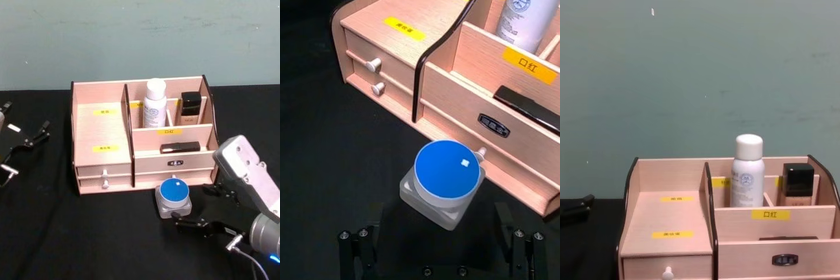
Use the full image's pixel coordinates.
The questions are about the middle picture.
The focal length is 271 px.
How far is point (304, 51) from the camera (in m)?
0.365
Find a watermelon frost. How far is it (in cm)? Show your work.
Location: (445, 179)
Endpoints: (422, 214), (464, 144)
Span in the image = √((464 − 422)² + (214 − 144)²) = 82 px
Real span ≈ 7.0 cm
Depth = focal length × real span / span in the image = 271 × 7.0 / 82 = 23.1 cm
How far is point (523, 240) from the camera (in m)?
0.133
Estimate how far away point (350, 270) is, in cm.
11.9
